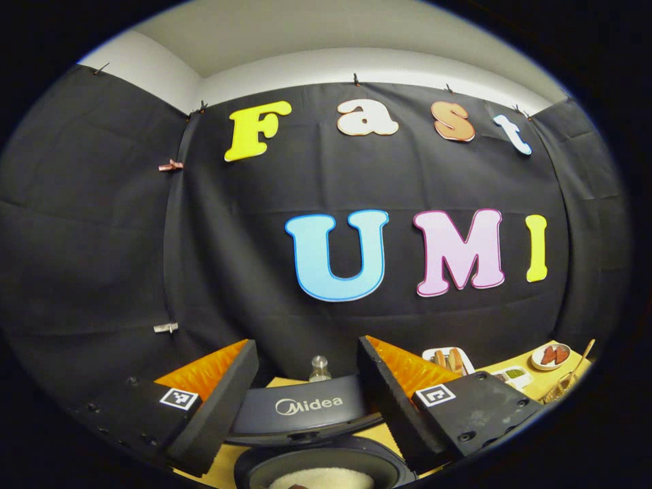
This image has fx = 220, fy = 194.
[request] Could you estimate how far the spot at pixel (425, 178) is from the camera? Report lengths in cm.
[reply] 65.3cm
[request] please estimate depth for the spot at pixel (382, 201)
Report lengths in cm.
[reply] 67.4cm
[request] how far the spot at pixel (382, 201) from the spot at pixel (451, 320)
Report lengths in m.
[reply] 0.511m
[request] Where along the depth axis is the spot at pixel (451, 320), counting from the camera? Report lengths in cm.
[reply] 60.4cm
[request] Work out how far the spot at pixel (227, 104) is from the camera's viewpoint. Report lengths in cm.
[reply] 79.1cm
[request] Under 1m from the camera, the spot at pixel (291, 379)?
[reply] Yes
